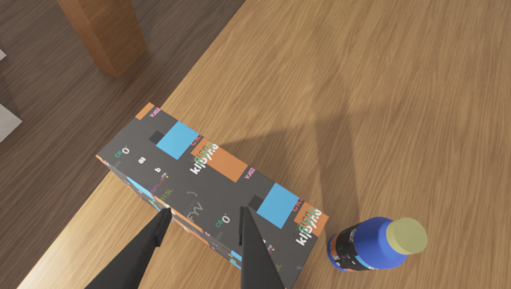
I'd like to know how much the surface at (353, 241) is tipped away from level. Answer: 90°
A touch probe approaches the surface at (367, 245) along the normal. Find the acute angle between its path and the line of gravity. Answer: 68°
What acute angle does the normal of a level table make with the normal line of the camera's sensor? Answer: 26°
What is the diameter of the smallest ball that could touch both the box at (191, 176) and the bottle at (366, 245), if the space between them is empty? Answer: 4cm
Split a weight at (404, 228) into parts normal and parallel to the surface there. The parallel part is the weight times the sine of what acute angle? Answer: 0°
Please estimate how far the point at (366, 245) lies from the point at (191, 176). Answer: 18cm
